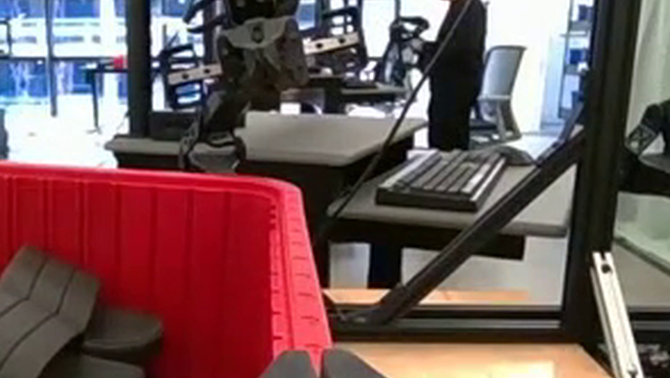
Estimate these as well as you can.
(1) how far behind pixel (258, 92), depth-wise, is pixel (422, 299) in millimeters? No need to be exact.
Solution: Approx. 180 mm.
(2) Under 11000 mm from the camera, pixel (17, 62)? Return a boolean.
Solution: True
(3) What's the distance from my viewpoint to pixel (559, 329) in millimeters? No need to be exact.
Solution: Approx. 840 mm.
